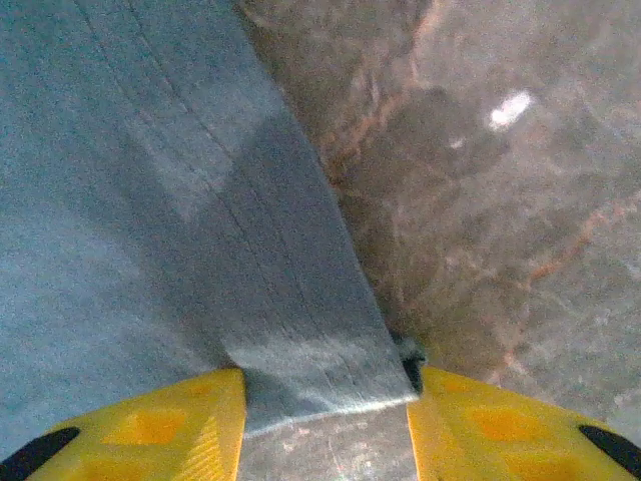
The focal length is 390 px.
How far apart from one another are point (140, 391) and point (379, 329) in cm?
5.9

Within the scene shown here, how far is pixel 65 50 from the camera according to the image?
5.5 centimetres

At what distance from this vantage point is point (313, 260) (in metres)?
0.073

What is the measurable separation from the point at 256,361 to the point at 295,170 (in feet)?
0.149

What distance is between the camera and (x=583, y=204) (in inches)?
2.72

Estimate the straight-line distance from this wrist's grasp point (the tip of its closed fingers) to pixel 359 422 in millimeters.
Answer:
20

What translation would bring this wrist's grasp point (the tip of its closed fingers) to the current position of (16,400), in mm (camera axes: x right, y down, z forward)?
(-75, 4, 1)

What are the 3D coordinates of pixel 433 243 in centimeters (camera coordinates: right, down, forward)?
(2.0, 0.1, 7.3)

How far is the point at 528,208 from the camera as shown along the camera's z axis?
0.227 feet

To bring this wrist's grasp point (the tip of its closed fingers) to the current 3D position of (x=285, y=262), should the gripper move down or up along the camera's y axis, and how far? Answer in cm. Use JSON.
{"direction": "up", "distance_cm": 3.1}

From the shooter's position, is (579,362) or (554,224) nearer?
(554,224)

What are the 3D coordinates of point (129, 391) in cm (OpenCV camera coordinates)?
(-4.6, 3.7, 9.2)

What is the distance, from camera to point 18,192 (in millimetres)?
67

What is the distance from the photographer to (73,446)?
60 mm

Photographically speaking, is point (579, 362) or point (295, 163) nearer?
point (295, 163)

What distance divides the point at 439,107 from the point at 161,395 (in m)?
0.072

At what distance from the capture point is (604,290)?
8.0 centimetres

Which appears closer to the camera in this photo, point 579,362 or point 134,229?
point 134,229

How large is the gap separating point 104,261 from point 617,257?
99mm

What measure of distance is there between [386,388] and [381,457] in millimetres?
39

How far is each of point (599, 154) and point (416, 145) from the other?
0.100 ft

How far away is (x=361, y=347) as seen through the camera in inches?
3.25

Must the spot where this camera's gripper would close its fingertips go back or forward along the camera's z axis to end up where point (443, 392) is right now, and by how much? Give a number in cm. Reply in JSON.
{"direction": "back", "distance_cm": 1.7}

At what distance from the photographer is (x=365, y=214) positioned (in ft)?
0.230

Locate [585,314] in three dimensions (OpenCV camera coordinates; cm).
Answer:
(5.6, 1.7, 8.3)
